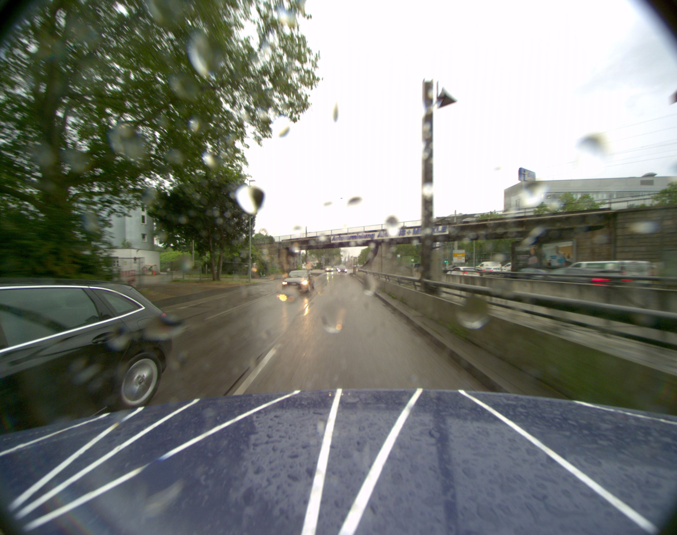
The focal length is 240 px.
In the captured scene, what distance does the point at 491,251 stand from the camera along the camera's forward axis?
211 ft

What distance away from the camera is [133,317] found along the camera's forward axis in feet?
9.39

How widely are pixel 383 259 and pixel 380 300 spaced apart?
78.5 feet

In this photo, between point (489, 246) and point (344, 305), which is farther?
point (489, 246)

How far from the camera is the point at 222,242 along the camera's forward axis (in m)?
21.6

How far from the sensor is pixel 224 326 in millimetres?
7107

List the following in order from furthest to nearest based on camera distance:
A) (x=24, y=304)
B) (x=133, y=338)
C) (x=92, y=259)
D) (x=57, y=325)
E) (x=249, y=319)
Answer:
(x=92, y=259) → (x=249, y=319) → (x=133, y=338) → (x=57, y=325) → (x=24, y=304)

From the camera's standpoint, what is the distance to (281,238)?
4585 cm

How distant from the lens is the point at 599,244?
21437mm

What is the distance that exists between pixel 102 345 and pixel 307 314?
654cm

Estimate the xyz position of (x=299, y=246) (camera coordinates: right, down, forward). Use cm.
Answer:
(-834, -489, 4978)

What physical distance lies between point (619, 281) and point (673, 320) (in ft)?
6.58

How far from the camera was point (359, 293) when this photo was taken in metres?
14.5

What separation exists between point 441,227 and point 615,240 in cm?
1447

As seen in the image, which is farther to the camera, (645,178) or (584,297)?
(645,178)

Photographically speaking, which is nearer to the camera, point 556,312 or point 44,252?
point 44,252

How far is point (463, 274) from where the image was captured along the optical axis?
20251mm

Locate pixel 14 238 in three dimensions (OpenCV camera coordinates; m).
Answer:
(-11.49, -1.11, 8.39)

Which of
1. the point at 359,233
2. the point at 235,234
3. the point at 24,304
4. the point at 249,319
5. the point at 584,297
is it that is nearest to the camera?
the point at 24,304

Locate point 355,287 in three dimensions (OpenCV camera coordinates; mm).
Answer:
(1199, 1341, 18399)

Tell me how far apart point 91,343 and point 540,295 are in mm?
15856

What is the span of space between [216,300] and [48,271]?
572 centimetres

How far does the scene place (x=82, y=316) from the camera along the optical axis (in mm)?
2299
